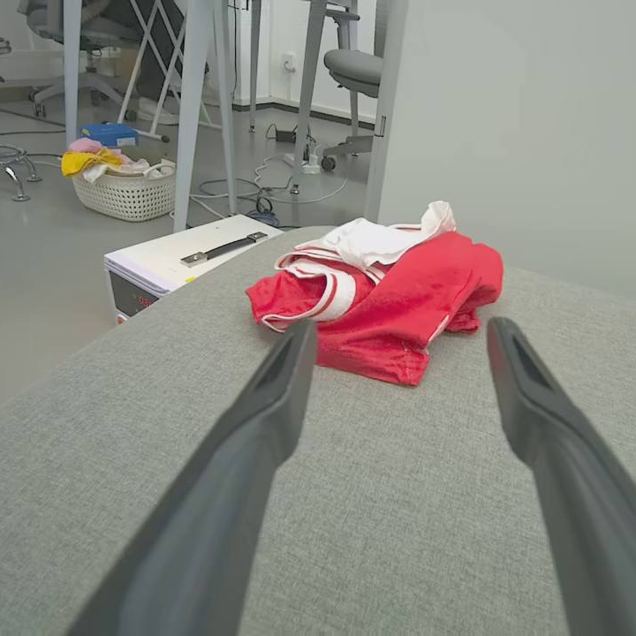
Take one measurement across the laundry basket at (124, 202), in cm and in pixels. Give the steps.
Actual size ≈ 13.2 cm
Opposite edges: (123, 175), (125, 220)
Size in pixels = √((125 − 123)² + (220 − 175)²) = 45 px
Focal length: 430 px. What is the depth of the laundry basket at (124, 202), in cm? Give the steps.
Distance = focal length × actual size / size in pixels = 430 × 13.2 / 45 = 126.1 cm
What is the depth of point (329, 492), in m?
0.233
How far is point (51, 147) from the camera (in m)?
1.879
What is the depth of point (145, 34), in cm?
204.9
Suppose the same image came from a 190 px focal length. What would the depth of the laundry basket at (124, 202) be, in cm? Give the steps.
Distance = focal length × actual size / size in pixels = 190 × 13.2 / 45 = 55.7 cm
